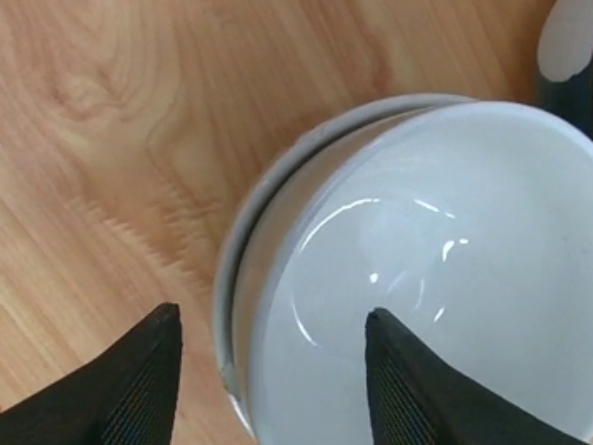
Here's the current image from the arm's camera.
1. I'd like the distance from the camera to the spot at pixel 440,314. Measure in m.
0.230
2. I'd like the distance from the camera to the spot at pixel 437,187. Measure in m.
0.216
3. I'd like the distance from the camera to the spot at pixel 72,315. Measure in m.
0.240
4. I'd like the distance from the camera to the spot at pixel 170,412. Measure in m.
0.124
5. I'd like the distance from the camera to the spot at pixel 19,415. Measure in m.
0.087
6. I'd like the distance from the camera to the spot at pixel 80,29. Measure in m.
0.227
